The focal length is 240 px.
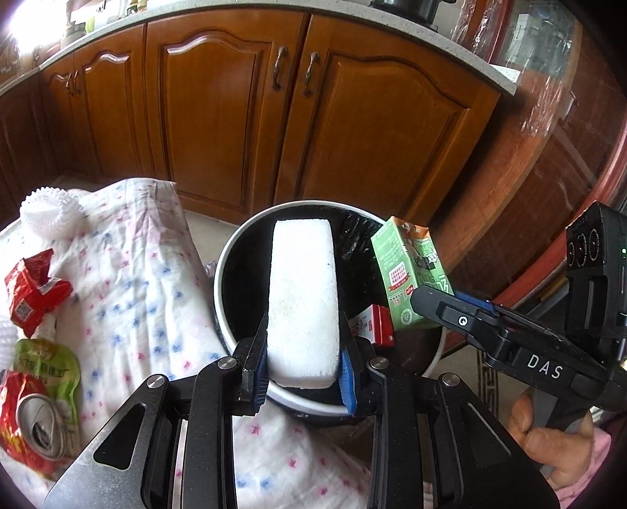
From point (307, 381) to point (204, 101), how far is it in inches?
25.62

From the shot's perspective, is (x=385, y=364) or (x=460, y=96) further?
(x=460, y=96)

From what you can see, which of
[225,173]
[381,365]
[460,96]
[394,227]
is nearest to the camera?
[381,365]

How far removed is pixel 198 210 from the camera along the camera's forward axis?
795 mm

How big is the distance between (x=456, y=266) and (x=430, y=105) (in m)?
0.39

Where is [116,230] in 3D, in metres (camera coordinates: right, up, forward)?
(-0.192, 0.028, 0.196)

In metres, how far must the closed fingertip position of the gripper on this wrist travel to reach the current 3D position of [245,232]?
0.10

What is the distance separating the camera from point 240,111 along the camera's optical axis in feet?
1.65

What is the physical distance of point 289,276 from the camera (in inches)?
4.30

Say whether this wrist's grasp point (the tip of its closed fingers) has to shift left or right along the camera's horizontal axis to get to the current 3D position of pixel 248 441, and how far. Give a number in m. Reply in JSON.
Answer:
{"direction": "left", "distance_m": 0.034}

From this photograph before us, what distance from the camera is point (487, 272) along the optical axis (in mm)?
402

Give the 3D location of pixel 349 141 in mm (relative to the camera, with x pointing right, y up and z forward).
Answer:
(110, 270, 513)

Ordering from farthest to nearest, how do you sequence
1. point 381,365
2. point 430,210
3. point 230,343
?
point 430,210, point 230,343, point 381,365

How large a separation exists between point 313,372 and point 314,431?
109 millimetres

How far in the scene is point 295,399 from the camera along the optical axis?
0.402 ft

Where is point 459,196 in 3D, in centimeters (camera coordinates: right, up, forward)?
(44.6, 17.2, 56.6)

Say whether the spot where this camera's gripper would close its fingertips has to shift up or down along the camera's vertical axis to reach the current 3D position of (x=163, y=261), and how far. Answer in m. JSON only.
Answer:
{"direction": "up", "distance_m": 0.031}

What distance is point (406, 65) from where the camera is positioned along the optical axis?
1.115 feet

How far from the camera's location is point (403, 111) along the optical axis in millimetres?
420

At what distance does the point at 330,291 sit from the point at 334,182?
548mm

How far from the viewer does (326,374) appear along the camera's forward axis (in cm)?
8.5

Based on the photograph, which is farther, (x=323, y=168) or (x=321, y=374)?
(x=323, y=168)

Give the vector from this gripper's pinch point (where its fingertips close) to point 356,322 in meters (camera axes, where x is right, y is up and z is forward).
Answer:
(0.066, -0.044, 0.152)

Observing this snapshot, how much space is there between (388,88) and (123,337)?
0.58 metres

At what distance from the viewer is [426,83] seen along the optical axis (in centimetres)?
35.5

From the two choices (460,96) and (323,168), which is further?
(323,168)

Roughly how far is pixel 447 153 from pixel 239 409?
60.4 centimetres
